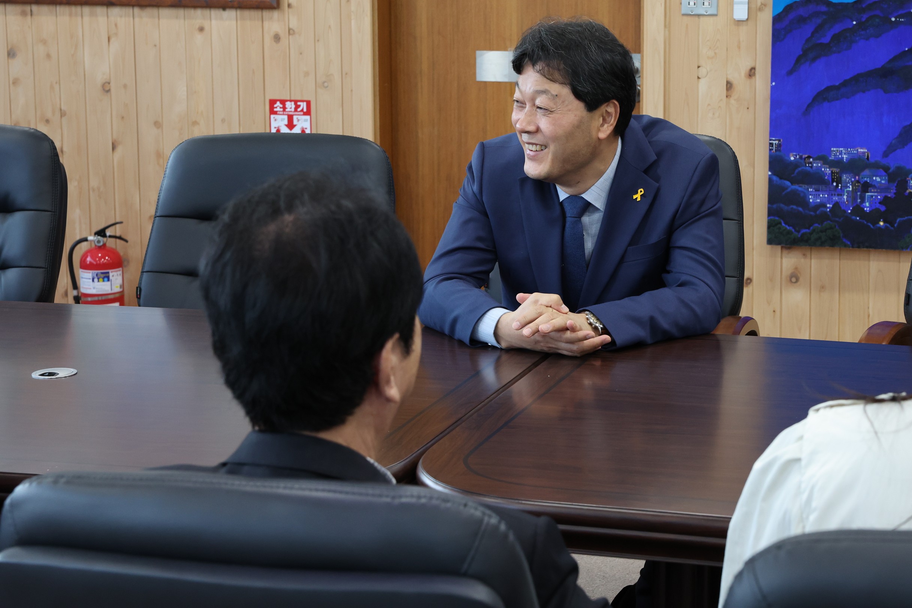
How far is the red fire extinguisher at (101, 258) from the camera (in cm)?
395.7
